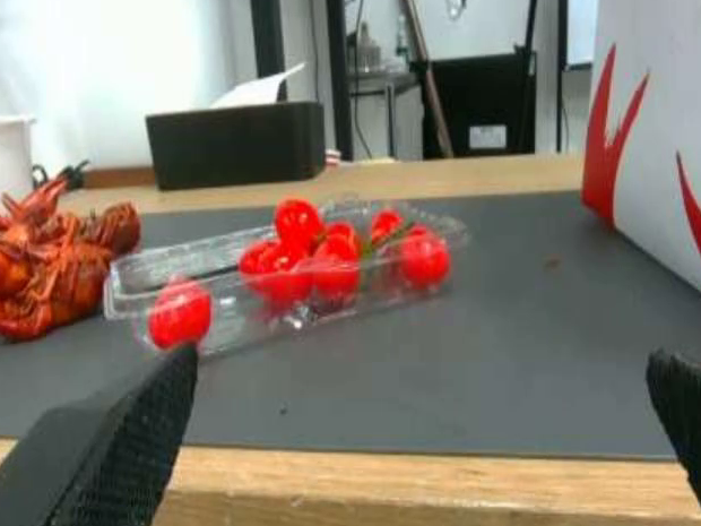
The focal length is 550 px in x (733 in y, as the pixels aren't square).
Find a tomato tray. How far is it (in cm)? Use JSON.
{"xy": [238, 310], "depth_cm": 29.5}
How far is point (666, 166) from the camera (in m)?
0.307
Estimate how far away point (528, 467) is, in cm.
19.1
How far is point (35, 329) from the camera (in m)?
0.332
